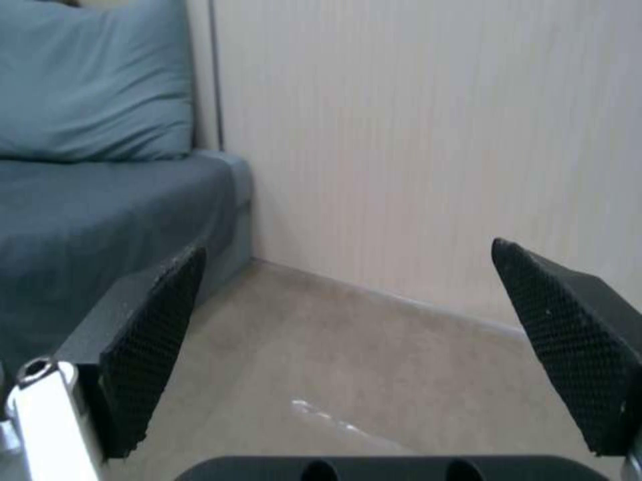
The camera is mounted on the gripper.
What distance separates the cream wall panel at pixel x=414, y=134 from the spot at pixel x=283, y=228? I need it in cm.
47.7

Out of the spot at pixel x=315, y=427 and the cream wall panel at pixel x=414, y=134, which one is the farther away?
cream wall panel at pixel x=414, y=134

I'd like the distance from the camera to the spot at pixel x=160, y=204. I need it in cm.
74.2

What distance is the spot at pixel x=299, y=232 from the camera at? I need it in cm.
106.0

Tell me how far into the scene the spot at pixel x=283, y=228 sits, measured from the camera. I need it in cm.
108.5

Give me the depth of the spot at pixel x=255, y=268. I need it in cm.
110.2

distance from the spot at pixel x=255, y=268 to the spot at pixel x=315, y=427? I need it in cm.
56.2

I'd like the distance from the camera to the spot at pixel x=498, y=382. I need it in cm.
71.3

